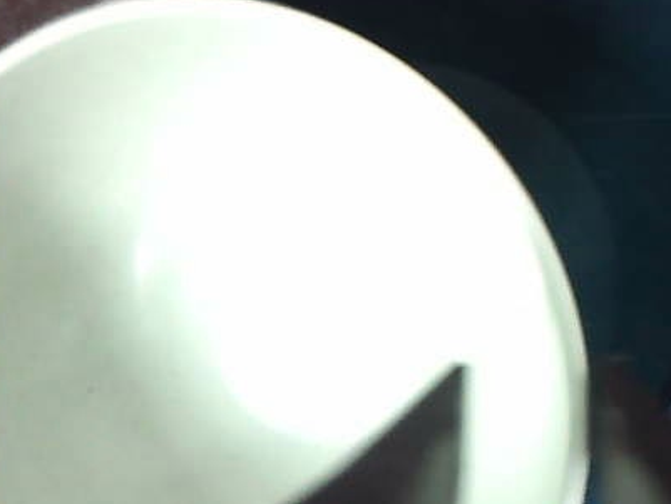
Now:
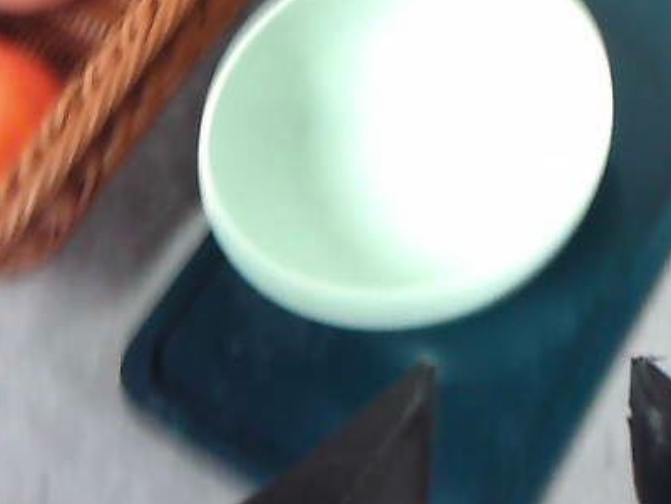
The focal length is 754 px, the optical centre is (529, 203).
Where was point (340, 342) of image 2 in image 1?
out of view
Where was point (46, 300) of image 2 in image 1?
out of view
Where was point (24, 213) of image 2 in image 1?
out of view
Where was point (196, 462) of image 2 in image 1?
out of view
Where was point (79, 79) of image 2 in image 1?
out of view
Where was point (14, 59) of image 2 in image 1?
out of view
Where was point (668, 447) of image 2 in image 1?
on the gripper
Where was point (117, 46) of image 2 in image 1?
out of view
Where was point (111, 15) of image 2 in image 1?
out of view
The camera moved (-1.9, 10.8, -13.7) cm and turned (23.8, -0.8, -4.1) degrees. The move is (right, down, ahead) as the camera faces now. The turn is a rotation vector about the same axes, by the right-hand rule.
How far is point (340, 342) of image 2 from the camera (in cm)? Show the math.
In image 1: out of view, so can't triangulate
Estimated depth ≈ 27.9 cm
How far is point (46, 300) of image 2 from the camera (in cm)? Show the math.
In image 1: out of view, so can't triangulate
Estimated depth ≈ 30.5 cm
